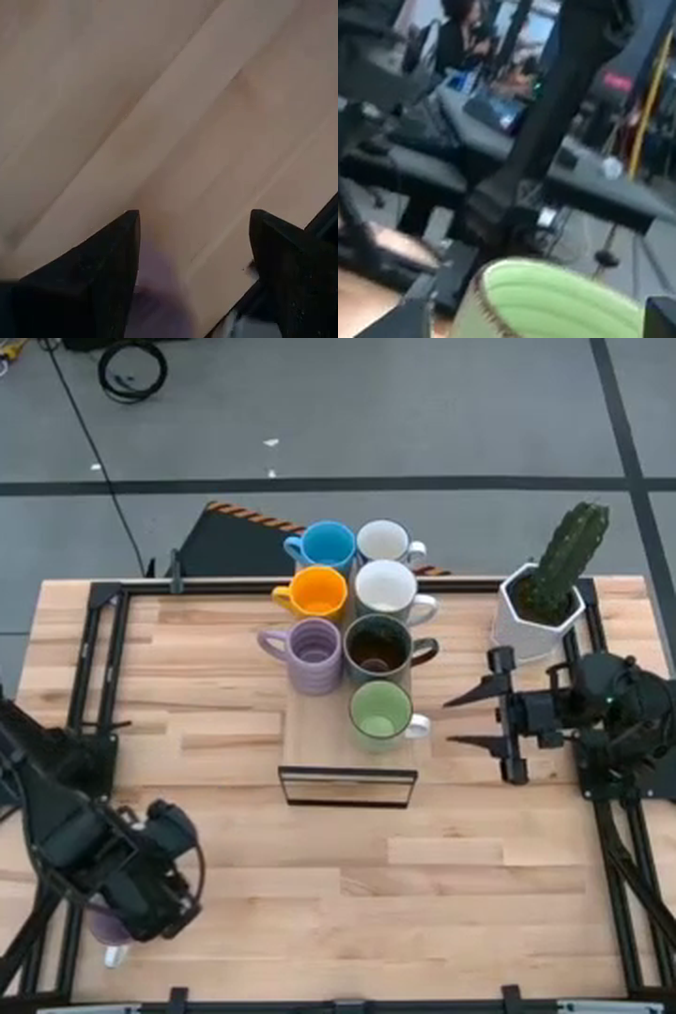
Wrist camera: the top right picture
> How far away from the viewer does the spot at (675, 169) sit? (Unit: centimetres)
539.9cm
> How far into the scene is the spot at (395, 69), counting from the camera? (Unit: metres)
0.454m
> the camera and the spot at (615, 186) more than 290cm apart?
no
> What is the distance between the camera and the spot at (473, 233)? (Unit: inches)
28.2in
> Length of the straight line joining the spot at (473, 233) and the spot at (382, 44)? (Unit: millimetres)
314mm
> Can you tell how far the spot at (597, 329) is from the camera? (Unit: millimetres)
225mm
